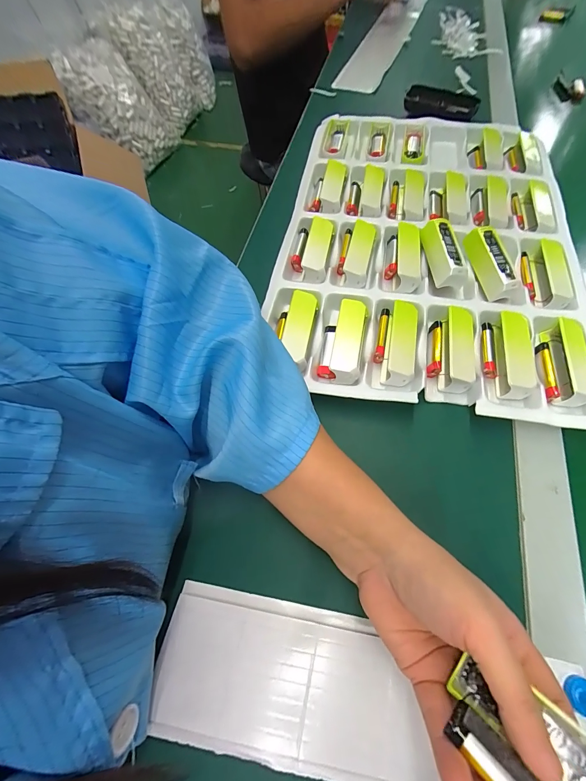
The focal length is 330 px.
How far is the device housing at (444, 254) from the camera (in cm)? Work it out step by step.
Opposite edges: (434, 219), (455, 288)
Actual span ~ 7.6 cm
Span in pixels = sqrt((455 - 434)**2 + (288 - 219)**2) = 72 px
Depth = focal length * actual span / span in pixels = 330 * 7.6 / 72 = 34.8 cm
